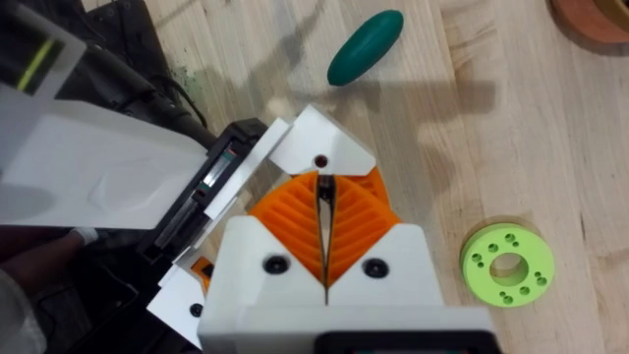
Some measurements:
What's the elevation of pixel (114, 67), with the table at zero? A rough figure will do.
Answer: Roughly 18 centimeters
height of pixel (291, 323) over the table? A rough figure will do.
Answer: Roughly 32 centimeters
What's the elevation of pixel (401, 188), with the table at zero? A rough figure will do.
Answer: Roughly 0 centimeters
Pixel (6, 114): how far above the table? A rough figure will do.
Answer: Roughly 28 centimeters
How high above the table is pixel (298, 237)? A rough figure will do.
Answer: Roughly 28 centimeters
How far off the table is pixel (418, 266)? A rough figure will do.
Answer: Roughly 30 centimeters
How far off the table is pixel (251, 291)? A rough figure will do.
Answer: Roughly 31 centimeters
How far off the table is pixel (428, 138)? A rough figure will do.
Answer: Roughly 0 centimeters
